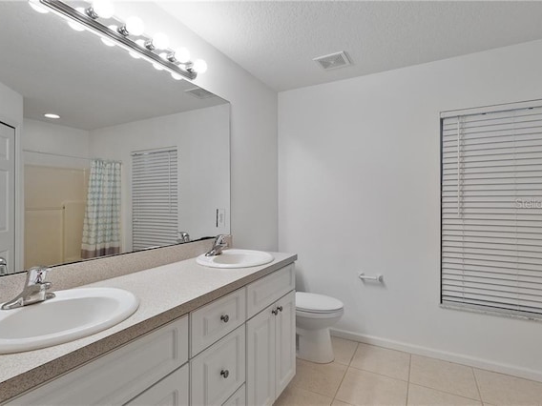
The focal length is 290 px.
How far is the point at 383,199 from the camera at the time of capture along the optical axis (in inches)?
98.4

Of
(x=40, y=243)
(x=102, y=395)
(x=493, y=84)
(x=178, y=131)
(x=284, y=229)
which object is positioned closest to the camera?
(x=102, y=395)

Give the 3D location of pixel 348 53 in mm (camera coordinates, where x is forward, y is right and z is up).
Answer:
(2211, 580, 1115)

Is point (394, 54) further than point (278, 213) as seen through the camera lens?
No

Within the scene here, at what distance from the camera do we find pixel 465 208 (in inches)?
88.9

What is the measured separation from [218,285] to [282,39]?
1678 millimetres

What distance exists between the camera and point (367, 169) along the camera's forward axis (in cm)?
256

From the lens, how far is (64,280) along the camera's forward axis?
3.93 feet

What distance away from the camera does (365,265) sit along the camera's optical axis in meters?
2.57

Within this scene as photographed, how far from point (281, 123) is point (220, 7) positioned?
1373mm

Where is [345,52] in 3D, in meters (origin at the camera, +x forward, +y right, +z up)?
(2.20, 0.56, 1.12)

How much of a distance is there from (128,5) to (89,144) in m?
0.78

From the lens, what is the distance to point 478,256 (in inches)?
87.5

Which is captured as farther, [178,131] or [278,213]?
[278,213]

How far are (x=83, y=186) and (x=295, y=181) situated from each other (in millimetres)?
1903

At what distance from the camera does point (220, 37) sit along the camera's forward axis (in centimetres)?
197

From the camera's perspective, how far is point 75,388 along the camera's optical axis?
73 cm

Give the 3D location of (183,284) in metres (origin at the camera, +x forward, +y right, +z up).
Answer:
(1.29, -0.38, -0.36)

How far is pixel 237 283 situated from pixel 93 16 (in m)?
1.36

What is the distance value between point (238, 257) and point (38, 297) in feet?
3.81

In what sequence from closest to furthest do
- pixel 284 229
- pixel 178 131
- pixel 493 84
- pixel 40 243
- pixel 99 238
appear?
pixel 40 243, pixel 99 238, pixel 178 131, pixel 493 84, pixel 284 229

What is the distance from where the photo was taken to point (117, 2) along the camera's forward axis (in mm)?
1466

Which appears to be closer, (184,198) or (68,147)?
(68,147)
